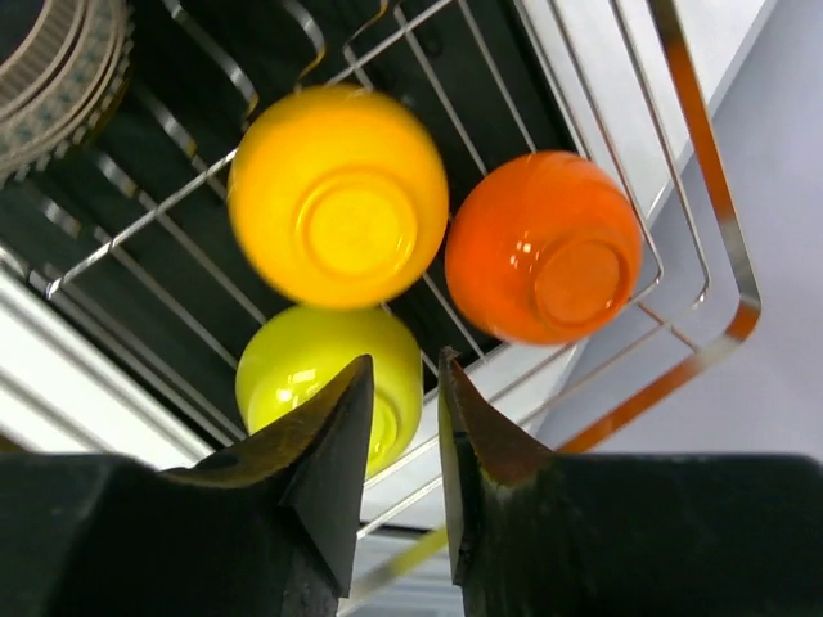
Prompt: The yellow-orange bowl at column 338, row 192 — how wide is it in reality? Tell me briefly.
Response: Around 9.7 cm, I'd say.

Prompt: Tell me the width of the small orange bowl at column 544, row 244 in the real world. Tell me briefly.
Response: My estimate is 10.3 cm.

